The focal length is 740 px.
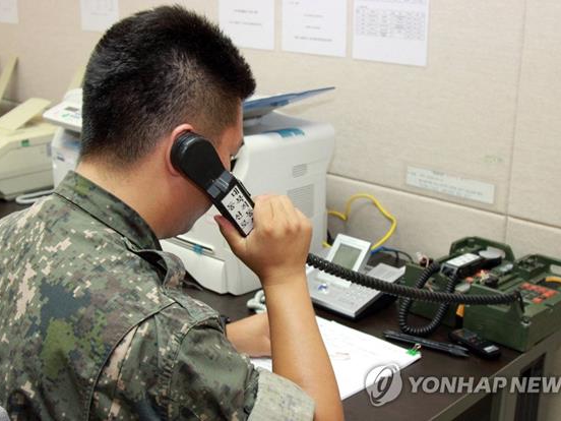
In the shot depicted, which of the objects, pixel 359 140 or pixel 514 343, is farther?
pixel 359 140

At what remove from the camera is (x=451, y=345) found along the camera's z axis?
1417 mm

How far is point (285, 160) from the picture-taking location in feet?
5.50

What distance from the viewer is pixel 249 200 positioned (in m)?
1.18

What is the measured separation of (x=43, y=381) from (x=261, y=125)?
3.33ft

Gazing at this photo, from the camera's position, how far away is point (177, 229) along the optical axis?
1.09m

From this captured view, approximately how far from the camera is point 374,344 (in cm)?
142

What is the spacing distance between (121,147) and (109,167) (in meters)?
0.03

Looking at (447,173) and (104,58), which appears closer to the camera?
(104,58)

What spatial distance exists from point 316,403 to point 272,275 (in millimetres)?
202

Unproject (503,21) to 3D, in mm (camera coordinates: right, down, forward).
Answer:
(484, -409, 1608)

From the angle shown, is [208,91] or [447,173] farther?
[447,173]

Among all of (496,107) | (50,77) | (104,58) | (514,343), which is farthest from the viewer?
(50,77)

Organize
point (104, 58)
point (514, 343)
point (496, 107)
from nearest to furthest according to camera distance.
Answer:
1. point (104, 58)
2. point (514, 343)
3. point (496, 107)

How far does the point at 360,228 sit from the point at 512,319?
0.66 meters

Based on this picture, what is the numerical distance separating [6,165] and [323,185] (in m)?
1.07

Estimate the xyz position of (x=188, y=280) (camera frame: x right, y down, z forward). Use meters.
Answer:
(-0.21, 0.16, 1.74)

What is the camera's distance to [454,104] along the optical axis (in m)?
1.73

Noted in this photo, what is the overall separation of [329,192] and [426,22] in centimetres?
54

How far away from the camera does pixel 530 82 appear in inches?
62.9

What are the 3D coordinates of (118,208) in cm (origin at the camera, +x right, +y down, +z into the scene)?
(-22, 0, 101)

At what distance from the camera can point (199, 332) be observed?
35.6 inches

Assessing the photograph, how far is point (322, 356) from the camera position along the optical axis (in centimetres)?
107
